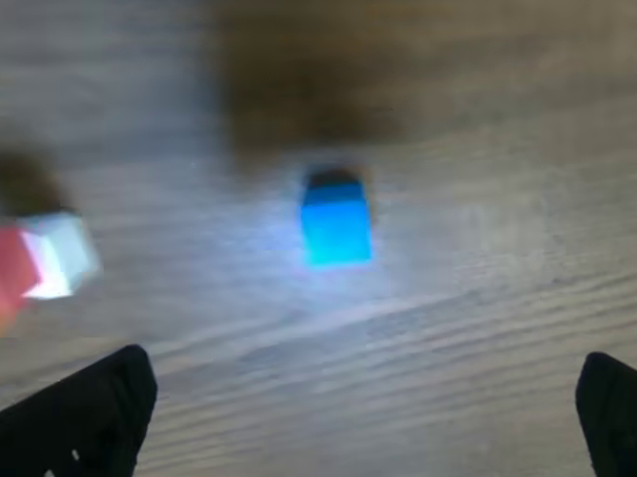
I'm aiming for the blue cube: left or right from here?

The answer is left.

How much more forward travel do the fingers need to be level with the blue cube?

About 7.9 cm.

